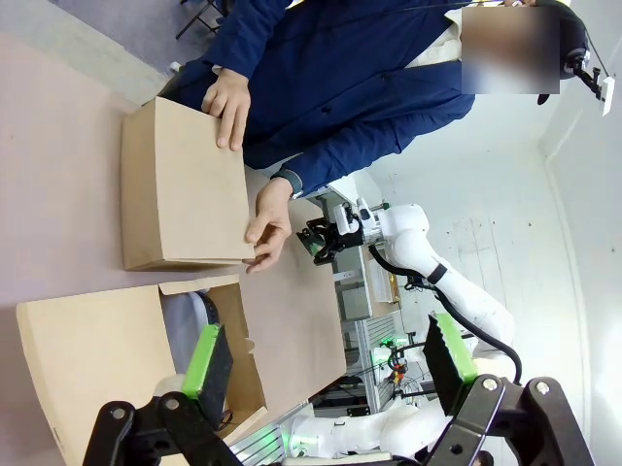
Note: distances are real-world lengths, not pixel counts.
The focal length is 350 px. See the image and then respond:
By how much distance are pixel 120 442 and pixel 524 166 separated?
12.941ft

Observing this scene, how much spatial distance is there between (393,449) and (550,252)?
3079mm

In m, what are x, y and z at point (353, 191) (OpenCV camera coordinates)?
(0.214, -0.236, 1.774)

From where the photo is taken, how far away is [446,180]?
11.397 ft

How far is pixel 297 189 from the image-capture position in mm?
670

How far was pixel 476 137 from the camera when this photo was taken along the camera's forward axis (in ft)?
10.307

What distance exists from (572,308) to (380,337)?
224.2cm

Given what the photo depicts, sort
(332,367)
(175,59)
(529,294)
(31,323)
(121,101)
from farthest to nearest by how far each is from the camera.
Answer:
(529,294) → (175,59) → (332,367) → (121,101) → (31,323)

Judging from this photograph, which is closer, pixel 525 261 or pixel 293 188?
pixel 293 188

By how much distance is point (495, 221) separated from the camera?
3225mm

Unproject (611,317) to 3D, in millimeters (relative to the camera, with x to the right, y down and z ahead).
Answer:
(2719, 723, 2287)

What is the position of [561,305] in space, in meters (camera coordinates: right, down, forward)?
(2.499, 0.672, 2.858)

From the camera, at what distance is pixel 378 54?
608mm

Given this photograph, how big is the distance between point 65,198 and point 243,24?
0.423 m

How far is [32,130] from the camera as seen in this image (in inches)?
13.27

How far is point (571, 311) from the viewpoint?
9.198 feet

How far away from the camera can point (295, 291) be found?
0.939 metres

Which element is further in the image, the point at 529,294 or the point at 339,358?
the point at 529,294

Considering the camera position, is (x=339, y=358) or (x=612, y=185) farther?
(x=612, y=185)

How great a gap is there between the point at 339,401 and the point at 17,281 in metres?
2.221

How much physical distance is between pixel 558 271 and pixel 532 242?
0.417 m

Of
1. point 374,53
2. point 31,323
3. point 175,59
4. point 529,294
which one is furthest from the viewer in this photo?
point 529,294

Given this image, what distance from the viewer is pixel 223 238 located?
1.747 ft
